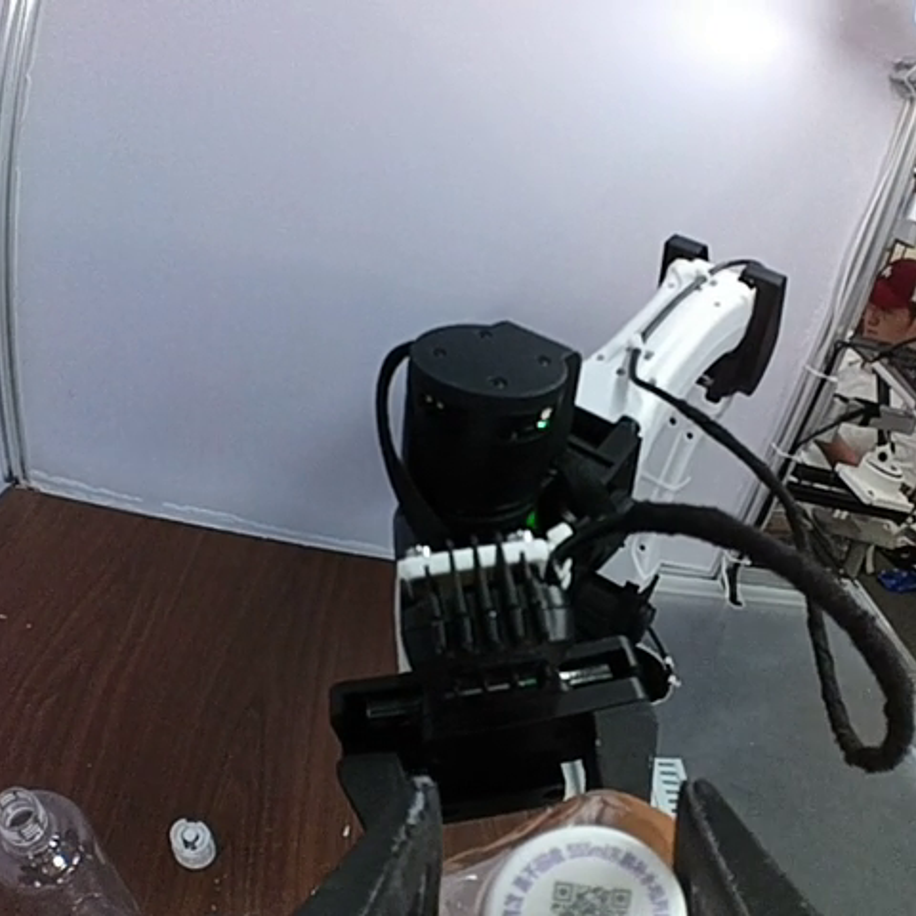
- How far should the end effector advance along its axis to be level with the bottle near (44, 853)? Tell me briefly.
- That'd be 0.053 m.
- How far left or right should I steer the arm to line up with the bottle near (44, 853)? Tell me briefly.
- 0.257 m left, more or less.
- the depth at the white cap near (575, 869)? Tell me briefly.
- Depth: 0.079 m.
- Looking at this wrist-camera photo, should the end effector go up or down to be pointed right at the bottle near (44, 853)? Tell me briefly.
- Nudge it down.
